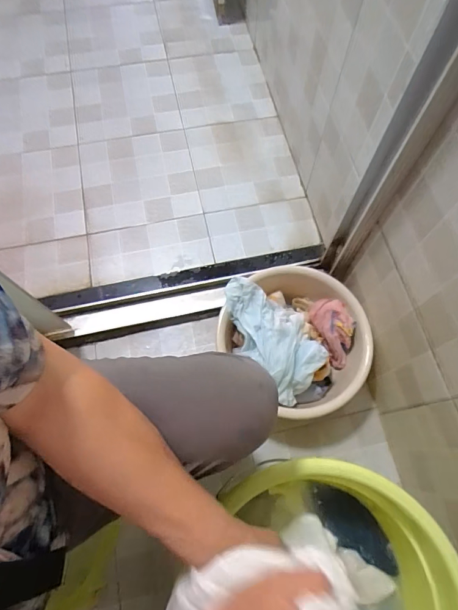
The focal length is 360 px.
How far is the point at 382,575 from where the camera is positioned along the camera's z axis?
1.744 ft

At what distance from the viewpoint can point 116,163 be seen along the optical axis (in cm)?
99.7

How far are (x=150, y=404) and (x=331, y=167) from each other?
719 mm

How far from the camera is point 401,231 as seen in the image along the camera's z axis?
0.577m

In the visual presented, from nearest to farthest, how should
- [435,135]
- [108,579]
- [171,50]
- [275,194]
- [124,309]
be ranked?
1. [435,135]
2. [108,579]
3. [124,309]
4. [275,194]
5. [171,50]

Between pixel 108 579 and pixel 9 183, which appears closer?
pixel 108 579

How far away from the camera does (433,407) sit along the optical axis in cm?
58.5

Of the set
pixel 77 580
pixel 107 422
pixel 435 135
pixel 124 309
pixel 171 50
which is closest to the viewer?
pixel 107 422

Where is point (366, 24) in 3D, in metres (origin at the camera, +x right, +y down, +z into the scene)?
(0.228, -0.463, 0.593)

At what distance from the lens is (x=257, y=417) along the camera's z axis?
356 mm

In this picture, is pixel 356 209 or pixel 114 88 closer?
pixel 356 209

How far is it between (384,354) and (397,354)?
45 millimetres

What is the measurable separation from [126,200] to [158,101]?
326 millimetres

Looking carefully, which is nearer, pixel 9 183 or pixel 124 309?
pixel 124 309

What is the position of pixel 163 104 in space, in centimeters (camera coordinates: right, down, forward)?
(-18.4, -57.6, 105.6)

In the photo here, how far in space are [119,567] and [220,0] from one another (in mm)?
1570

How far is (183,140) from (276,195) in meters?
0.312

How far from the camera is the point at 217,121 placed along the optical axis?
3.482 feet

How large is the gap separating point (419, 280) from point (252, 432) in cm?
39.1

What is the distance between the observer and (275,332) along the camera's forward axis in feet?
2.422

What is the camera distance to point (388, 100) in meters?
0.552

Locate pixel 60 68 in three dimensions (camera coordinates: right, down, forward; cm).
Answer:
(-50.4, -71.6, 112.8)

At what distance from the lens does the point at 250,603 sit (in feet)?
0.988
